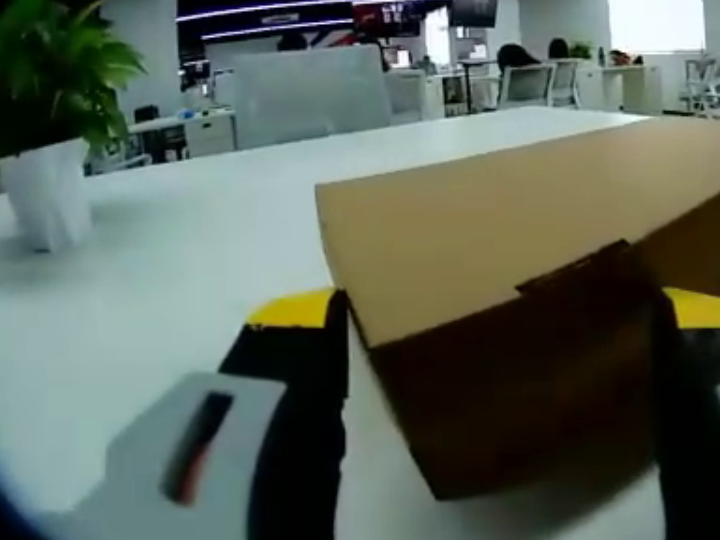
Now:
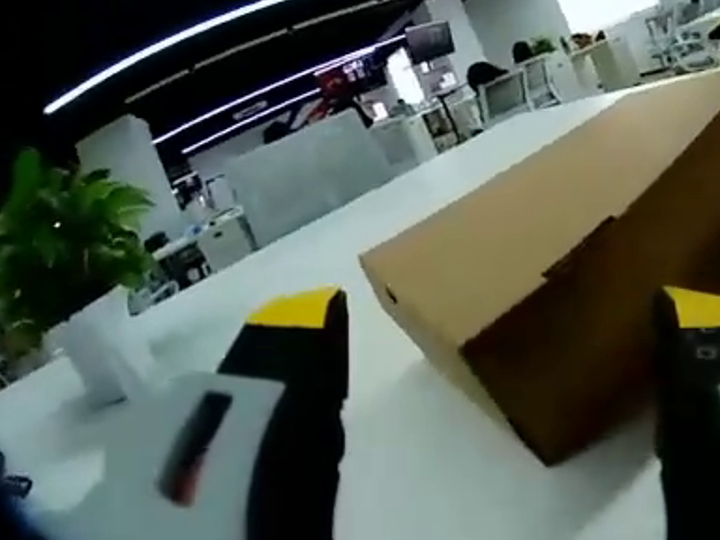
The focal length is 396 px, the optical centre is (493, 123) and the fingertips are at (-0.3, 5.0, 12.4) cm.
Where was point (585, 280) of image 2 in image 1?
[565, 307]
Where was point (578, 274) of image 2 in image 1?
[557, 300]
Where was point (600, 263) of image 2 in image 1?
[587, 294]
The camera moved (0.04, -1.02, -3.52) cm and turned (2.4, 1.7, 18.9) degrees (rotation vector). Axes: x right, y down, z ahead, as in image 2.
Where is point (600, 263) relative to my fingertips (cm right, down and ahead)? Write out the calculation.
Match in image 1: (587, 294)
Lens distortion: too large to triangulate
Depth by eye ≈ 14.6 cm
Right of the camera ≈ 4.2 cm
Down from the camera ≈ 5.5 cm
From the fingertips = (right, down, depth) - fingertips = (4.2, 5.5, 14.6) - (-0.3, 5.0, 12.4) = (4.5, 0.5, 2.2) cm
Would the fingertips close on that exact spot? no
